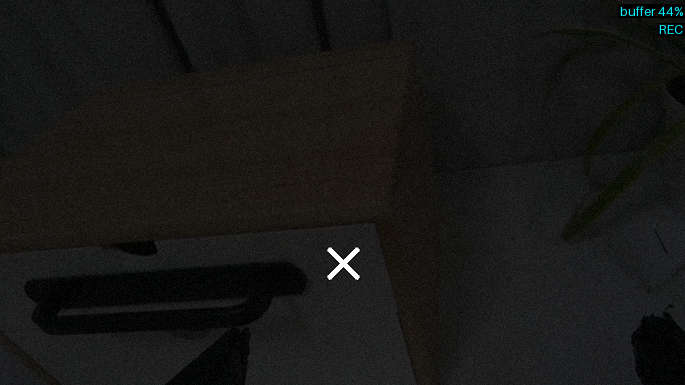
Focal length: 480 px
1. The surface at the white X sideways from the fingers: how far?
Left 1.3 inches
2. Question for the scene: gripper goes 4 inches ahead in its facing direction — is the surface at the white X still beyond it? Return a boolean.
True
